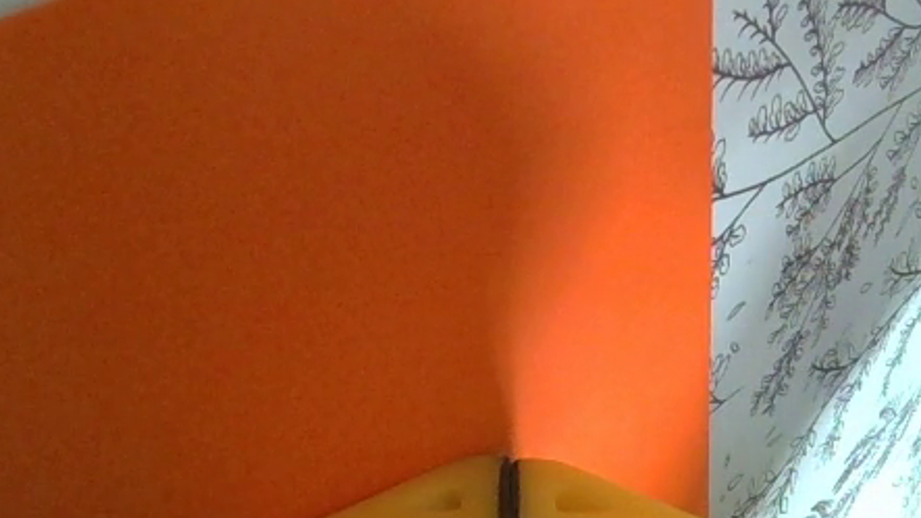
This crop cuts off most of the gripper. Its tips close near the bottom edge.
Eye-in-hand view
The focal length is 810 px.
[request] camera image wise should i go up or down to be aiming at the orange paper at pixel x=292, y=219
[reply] up
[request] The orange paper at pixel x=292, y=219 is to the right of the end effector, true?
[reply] no
